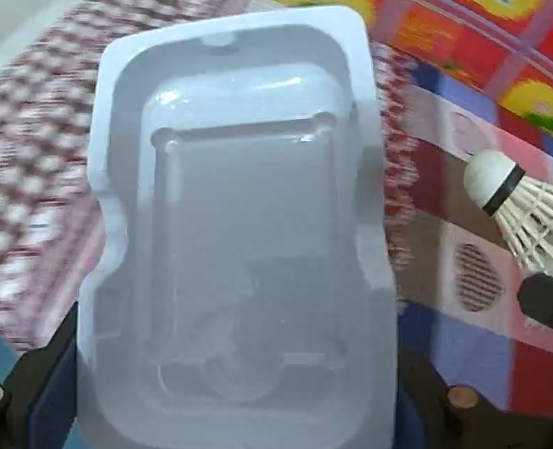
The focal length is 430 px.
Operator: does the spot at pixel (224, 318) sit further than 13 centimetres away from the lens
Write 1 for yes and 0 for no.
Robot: 0
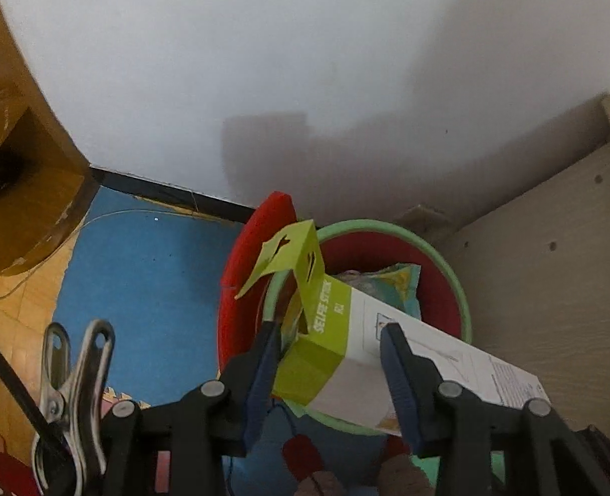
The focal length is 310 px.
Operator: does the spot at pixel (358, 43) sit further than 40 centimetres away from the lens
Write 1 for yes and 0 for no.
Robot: 0
